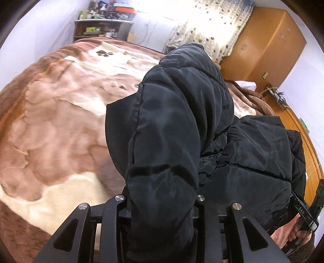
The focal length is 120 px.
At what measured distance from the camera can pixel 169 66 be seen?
4.19 inches

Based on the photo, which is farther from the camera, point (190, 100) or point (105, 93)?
point (105, 93)

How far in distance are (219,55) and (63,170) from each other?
7.069 ft

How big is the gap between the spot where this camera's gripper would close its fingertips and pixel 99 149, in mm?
207

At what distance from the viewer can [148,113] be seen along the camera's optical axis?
86 mm

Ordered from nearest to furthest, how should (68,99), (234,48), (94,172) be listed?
1. (94,172)
2. (68,99)
3. (234,48)

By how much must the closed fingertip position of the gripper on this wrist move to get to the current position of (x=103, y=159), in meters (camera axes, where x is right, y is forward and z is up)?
(-0.132, 0.135, -0.006)

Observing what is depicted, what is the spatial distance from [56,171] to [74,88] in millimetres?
285

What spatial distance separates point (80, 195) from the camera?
0.195 metres

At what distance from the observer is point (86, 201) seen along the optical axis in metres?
0.195

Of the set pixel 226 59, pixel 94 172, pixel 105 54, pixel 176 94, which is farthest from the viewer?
pixel 226 59

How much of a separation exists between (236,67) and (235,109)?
91.1cm

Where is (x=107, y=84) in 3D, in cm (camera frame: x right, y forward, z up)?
(-20.1, 40.2, 21.4)

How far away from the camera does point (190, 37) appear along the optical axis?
1277 mm

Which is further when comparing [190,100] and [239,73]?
[239,73]

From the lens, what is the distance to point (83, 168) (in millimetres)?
231

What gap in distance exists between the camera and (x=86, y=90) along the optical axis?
345 mm

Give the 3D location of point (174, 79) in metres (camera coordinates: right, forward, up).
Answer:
(0.012, 0.101, 0.054)

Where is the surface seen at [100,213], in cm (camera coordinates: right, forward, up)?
(-3.8, 6.3, -4.6)

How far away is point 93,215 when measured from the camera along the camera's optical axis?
0.059m

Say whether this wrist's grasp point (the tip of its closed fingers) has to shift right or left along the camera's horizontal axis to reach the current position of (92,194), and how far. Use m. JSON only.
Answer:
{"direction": "left", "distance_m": 0.140}

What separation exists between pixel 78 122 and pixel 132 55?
0.664m

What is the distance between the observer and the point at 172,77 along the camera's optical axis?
10.1 cm

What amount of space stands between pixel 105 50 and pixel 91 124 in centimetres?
67.2

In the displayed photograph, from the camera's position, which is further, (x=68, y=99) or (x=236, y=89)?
(x=236, y=89)

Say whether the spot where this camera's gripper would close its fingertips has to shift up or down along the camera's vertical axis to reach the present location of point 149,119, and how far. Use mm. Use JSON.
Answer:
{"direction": "up", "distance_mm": 50}

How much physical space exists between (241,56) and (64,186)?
6.284 feet
